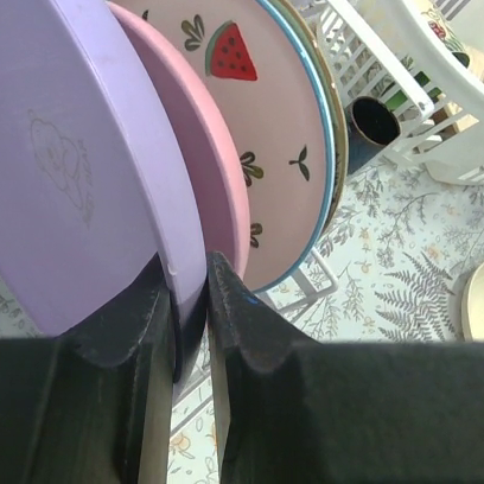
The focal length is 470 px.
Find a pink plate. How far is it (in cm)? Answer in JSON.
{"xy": [211, 158], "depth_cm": 19.1}
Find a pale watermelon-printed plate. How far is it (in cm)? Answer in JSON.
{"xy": [254, 63], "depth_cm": 24.7}
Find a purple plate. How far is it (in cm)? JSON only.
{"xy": [32, 97], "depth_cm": 18.4}
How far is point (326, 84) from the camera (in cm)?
22.0
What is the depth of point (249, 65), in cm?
24.9
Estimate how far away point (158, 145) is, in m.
0.102
